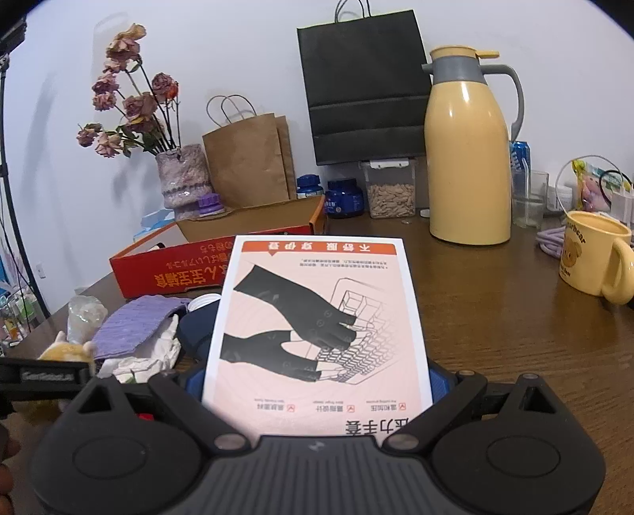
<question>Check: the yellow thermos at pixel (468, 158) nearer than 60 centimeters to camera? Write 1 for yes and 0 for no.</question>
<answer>1</answer>
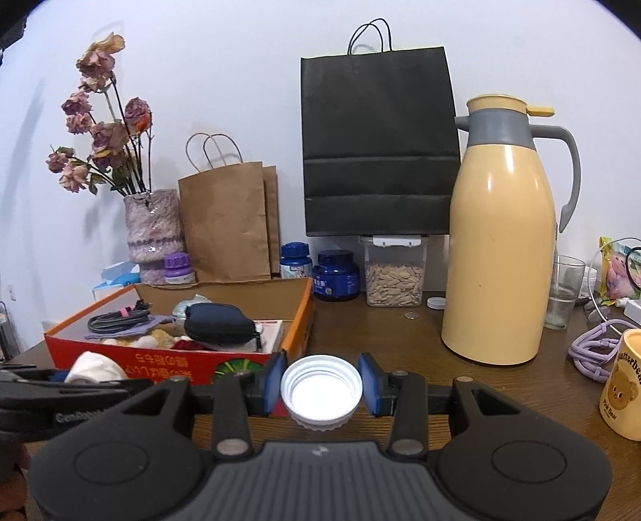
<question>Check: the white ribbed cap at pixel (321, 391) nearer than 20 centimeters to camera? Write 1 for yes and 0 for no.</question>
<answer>1</answer>
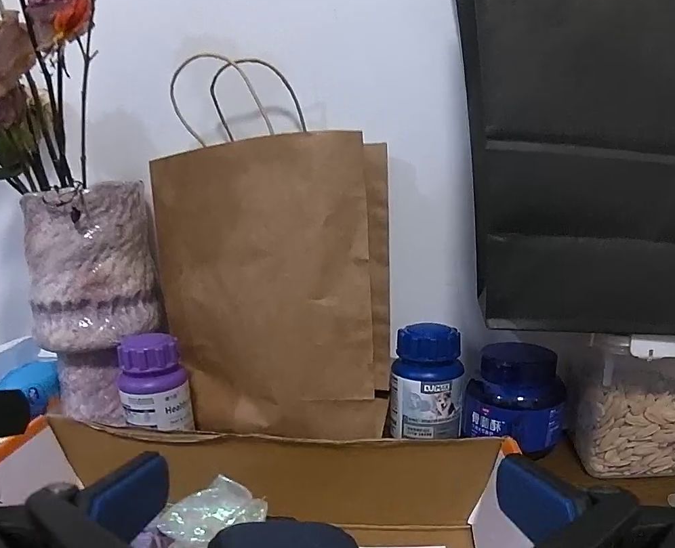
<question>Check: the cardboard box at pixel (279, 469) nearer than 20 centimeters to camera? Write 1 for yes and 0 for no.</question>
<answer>0</answer>
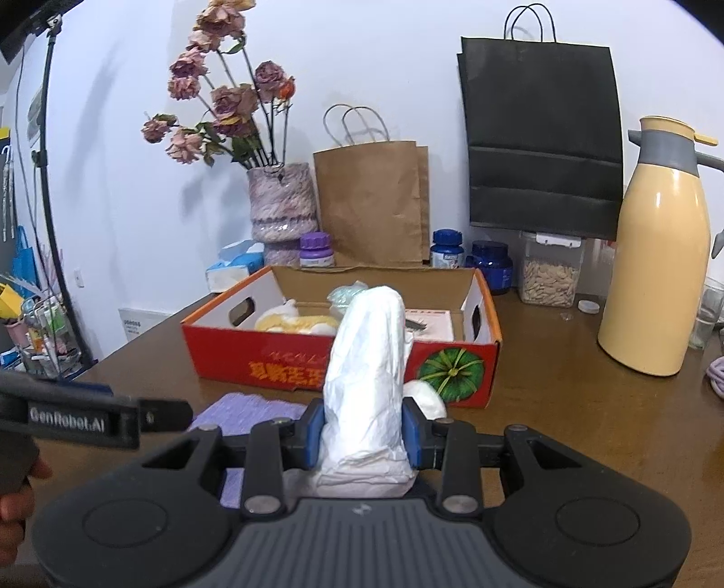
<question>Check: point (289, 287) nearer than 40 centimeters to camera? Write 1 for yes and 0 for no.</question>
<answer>0</answer>
